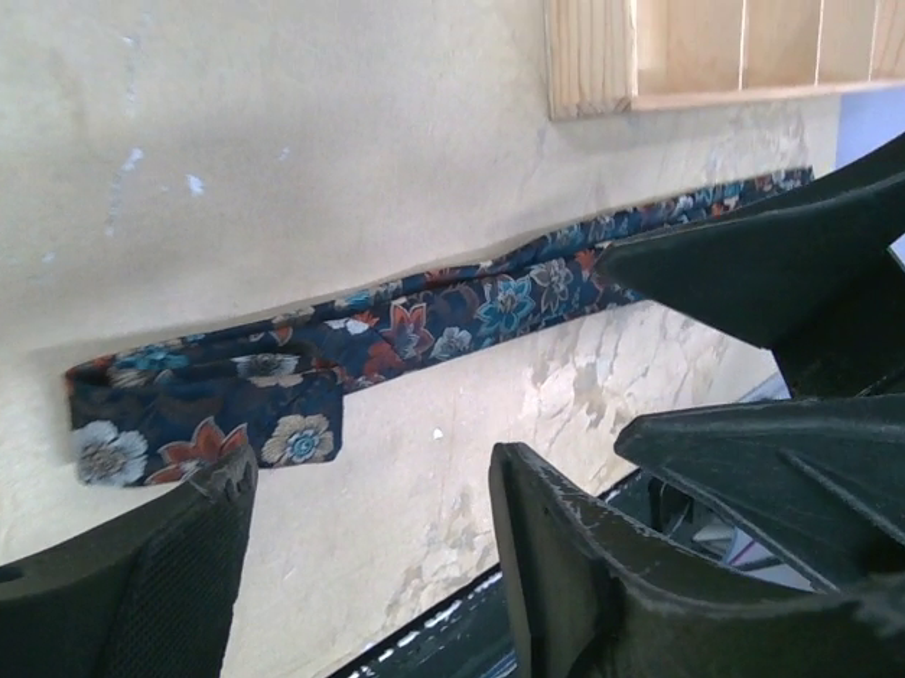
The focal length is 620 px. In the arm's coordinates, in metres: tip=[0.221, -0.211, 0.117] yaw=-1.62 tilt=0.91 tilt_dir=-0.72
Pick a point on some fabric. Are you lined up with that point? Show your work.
Fabric: pixel (207, 393)
Going straight down, the gripper lands at: (256, 400)
Offset right in the image ≈ -0.014 m
Offset up in the image ≈ 0.003 m
Image right, in the arm's axes = (cos(yaw), sin(yaw)) = (cos(-1.62), sin(-1.62)) = (-0.049, -0.999)
Image up, in the arm's axes = (-sin(yaw), cos(yaw)) = (0.999, -0.049)
Move = offset right · image right + offset up · image up = -0.014 · (-0.049, -0.999) + 0.003 · (0.999, -0.049) = (0.004, 0.014) m
Target = tip + move = (0.221, -0.211) + (0.004, 0.014) = (0.225, -0.197) m
Length of the move = √(0.004² + 0.014²) = 0.015 m
Lined up (within 0.02 m)? 0.015 < 0.02, so yes
